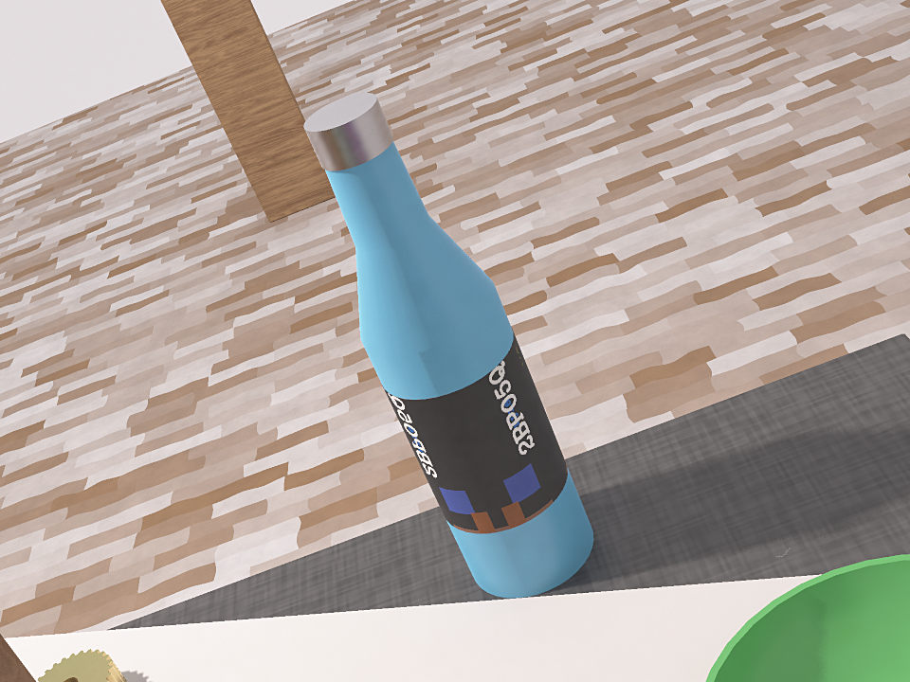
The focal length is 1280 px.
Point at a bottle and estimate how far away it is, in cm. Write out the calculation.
Pixel: (451, 367)
Opposite edges: (378, 375), (506, 315)
Apparent size = sqrt((506 - 378)^2 + (375 - 315)^2) = 141 px
True size ≈ 5.8 cm
Distance = focal length * true size / apparent size = 1280 * 5.8 / 141 = 52.7 cm
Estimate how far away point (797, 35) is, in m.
3.021
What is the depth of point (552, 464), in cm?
55.5
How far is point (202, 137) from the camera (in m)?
4.010
